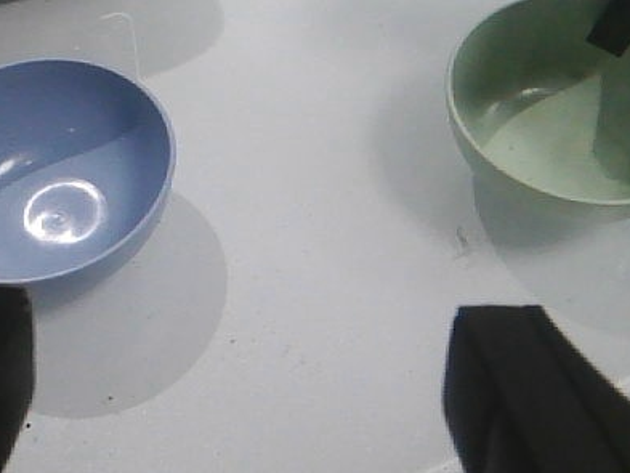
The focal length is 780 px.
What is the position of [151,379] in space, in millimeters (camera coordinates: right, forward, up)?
(-78, 376, -68)

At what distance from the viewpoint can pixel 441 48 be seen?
0.50 meters

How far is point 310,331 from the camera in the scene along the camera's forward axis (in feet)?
1.29

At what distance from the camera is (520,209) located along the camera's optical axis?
43.5 centimetres

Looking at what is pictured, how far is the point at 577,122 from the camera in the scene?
18.24 inches

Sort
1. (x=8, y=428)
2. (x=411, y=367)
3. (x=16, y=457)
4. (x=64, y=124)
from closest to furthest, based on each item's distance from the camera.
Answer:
(x=8, y=428)
(x=16, y=457)
(x=411, y=367)
(x=64, y=124)

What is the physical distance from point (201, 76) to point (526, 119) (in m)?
0.19

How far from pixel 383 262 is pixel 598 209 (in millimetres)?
105

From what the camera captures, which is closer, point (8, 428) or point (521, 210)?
point (8, 428)

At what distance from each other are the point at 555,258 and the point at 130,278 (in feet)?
0.72

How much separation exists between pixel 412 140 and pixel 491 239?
0.244 ft

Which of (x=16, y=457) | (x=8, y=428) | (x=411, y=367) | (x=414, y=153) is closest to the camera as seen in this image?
(x=8, y=428)

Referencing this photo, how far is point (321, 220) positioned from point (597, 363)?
0.490ft

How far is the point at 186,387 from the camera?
0.38m

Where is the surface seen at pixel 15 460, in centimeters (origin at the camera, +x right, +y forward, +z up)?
(-13.4, 35.3, -10.0)

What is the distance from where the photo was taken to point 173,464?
0.36 m

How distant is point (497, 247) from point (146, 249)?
0.18 metres

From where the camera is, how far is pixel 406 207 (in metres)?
0.43

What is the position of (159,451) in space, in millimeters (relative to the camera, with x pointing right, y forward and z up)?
(-70, 359, -96)

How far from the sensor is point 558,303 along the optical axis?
1.339ft

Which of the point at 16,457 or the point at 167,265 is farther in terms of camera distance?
the point at 167,265

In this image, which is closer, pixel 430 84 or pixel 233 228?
pixel 233 228

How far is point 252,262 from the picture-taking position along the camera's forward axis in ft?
1.35
